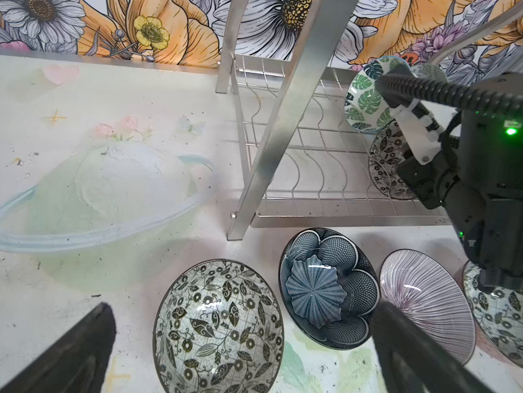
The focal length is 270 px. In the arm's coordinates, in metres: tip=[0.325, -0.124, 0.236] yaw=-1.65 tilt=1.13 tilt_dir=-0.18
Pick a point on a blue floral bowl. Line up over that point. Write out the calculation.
Blue floral bowl: at (327, 276)
Where the gripper would land: (196, 364)
Gap right in the picture ≈ 0.152 m
Gap up in the picture ≈ 0.083 m
Picture right, in the arm's axes = (cos(yaw), sin(yaw)) = (cos(-1.65), sin(-1.65)) = (-0.079, -0.997)
Picture up, in the arm's axes = (-sin(yaw), cos(yaw)) = (0.997, -0.079)
Move = gap right * picture right + gap up * picture up = 0.152 * (-0.079, -0.997) + 0.083 * (0.997, -0.079) = (0.071, -0.158) m
Target = tip + move = (0.325, -0.124) + (0.071, -0.158) = (0.396, -0.282) m
Length of the move = sqrt(0.071^2 + (-0.158)^2) = 0.173 m
Lined up before the move (within 0.02 m)? 0.173 >= 0.02, so no
